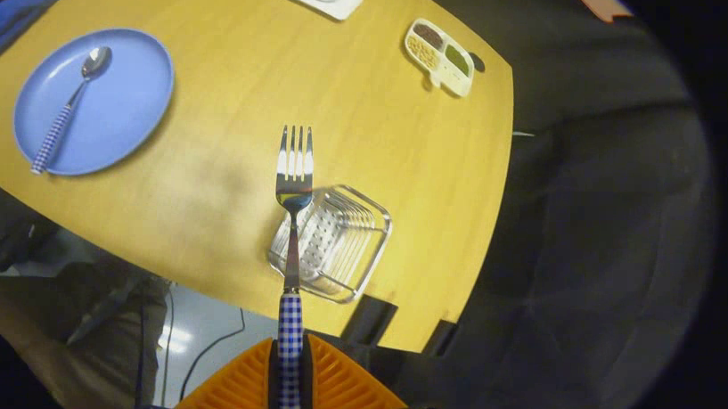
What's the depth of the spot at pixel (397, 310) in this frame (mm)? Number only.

400

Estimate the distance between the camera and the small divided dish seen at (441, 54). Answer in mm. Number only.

458

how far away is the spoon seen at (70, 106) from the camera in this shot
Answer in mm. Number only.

180

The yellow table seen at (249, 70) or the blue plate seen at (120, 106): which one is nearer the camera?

blue plate

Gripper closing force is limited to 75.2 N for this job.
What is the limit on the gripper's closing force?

The closing force limit is 75.2 N.

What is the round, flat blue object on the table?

It is a plate.

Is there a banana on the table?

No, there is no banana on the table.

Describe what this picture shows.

A gripper with orange fingers holds a fork above a yellow table with a wire basket, a plate with a spoon on it, and a small divided dish.

